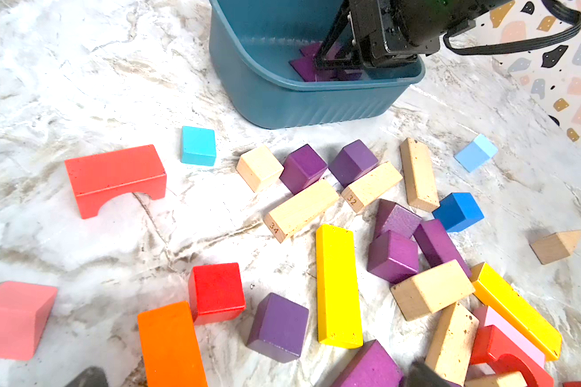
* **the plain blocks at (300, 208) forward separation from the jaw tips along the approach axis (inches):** 6.3
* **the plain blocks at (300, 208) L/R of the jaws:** right
